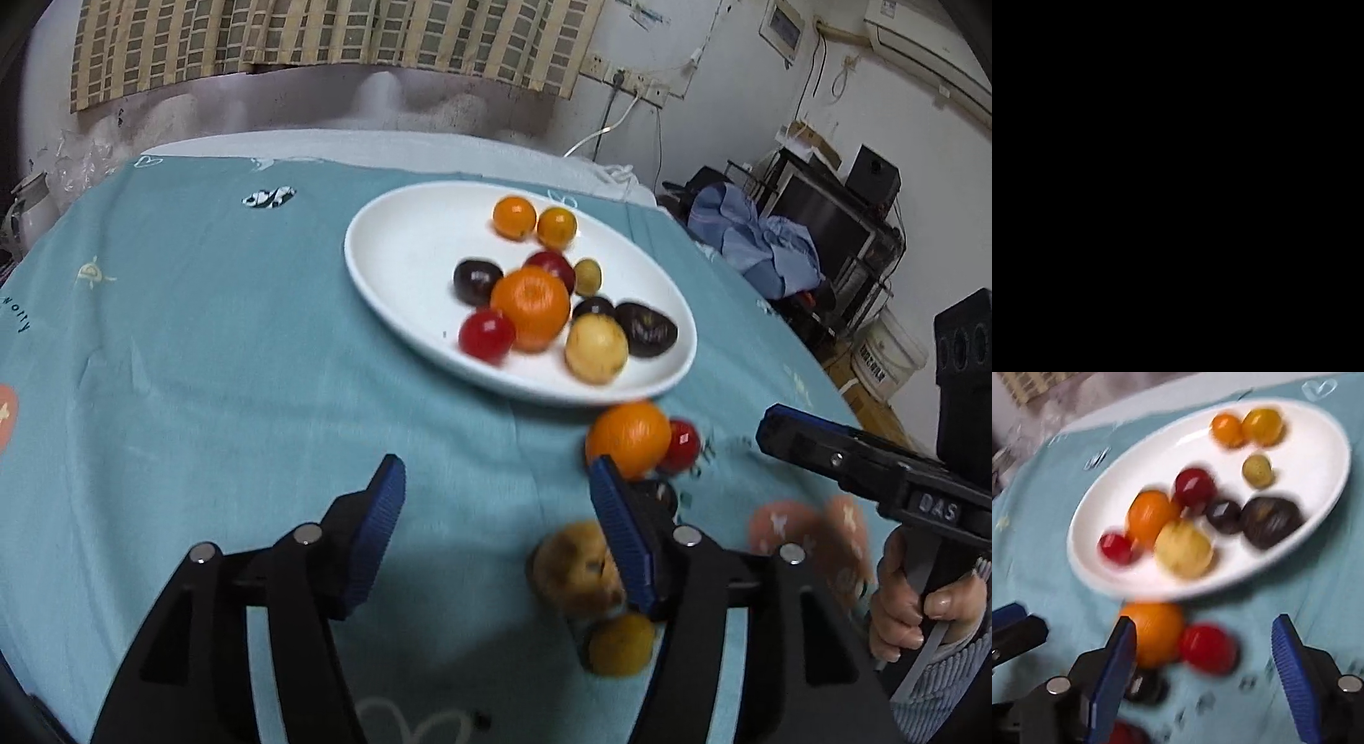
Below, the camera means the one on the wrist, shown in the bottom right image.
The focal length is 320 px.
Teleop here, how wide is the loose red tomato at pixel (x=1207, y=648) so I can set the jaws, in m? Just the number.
0.03
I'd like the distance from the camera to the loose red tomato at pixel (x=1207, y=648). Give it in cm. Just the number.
16
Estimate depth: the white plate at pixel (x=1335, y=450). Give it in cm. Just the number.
23
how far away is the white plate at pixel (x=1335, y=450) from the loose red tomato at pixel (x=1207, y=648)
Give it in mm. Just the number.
175
